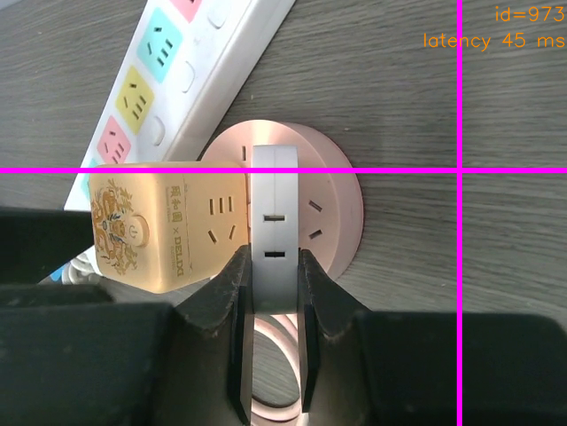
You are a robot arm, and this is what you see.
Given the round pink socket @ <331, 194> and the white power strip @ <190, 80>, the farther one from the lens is the white power strip.
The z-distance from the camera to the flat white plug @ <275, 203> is 125 mm.
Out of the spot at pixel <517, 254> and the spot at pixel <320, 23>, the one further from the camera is the spot at pixel <320, 23>.
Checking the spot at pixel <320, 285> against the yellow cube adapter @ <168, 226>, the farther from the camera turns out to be the yellow cube adapter @ <168, 226>.
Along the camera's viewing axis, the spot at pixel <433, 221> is 162 mm out.
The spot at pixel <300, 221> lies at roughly 168 mm from the camera.
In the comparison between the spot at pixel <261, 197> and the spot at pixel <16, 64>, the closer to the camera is the spot at pixel <261, 197>.
